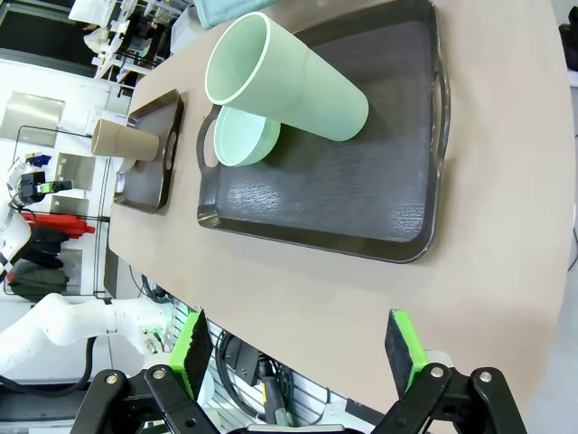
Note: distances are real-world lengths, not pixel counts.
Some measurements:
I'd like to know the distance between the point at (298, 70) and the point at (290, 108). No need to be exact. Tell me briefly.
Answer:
Around 3 cm, point to point.
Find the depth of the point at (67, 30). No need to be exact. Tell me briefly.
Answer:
About 303 cm from the camera.
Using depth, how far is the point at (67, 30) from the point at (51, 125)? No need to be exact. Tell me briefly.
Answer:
My estimate is 135 cm.
